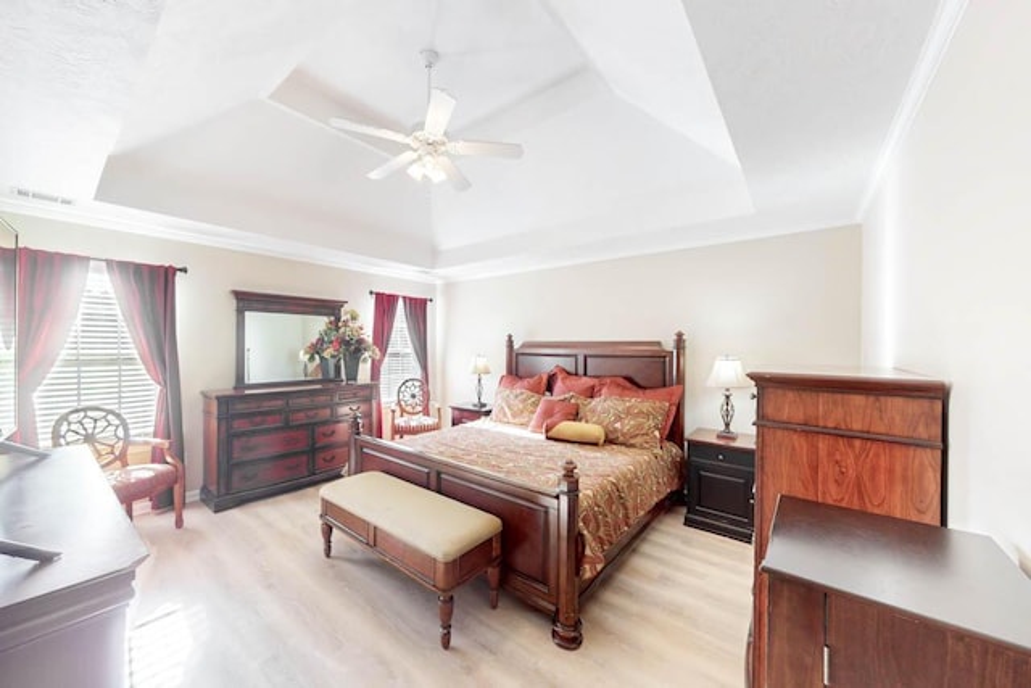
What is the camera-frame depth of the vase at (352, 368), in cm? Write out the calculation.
Edges: (351, 351), (350, 382)
True span across the view ≈ 35.7 cm
Apparent span = √((351 - 350)² + (382 - 351)²) = 31 px
Focal length ≈ 400 px
Depth = focal length × true span / apparent span = 400 × 35.7 / 31 = 460.6 cm
